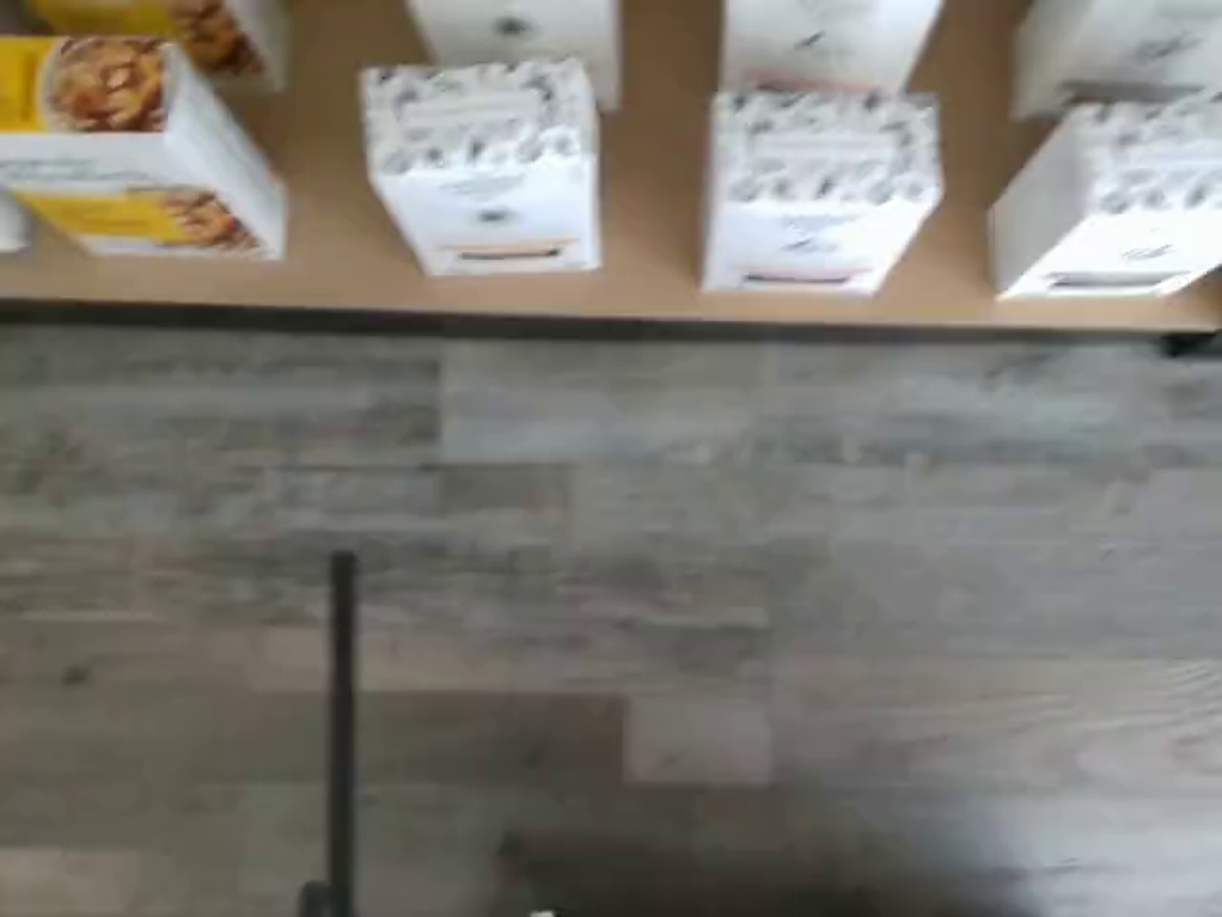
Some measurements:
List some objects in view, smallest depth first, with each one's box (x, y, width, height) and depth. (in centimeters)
1. yellow and white box: [0, 36, 286, 222]; 62.3 cm
2. white box: [991, 101, 231, 197]; 63.1 cm
3. white box: [703, 92, 240, 204]; 63.1 cm
4. yellow and white box: [363, 59, 238, 216]; 63.6 cm
5. white box: [722, 0, 219, 92]; 72.5 cm
6. white box: [1014, 0, 208, 118]; 73.3 cm

